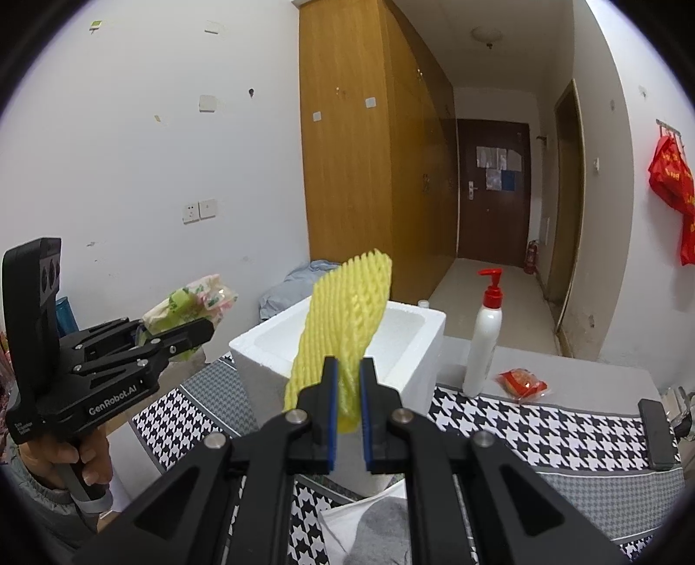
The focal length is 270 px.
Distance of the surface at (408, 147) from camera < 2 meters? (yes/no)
yes
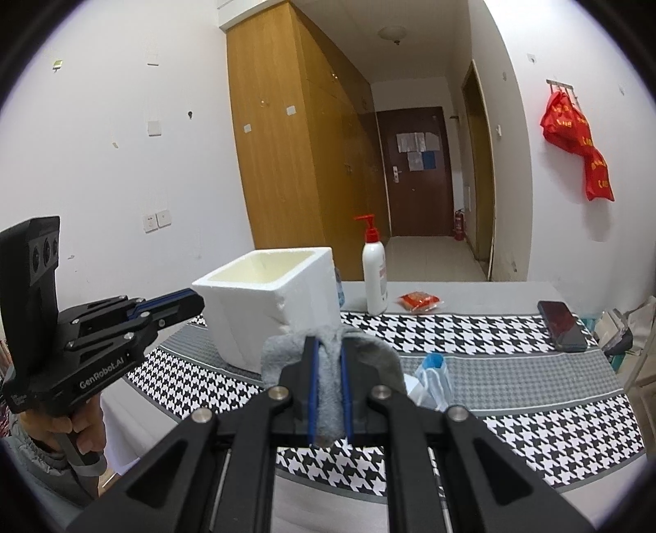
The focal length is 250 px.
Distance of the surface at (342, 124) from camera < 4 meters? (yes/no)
yes
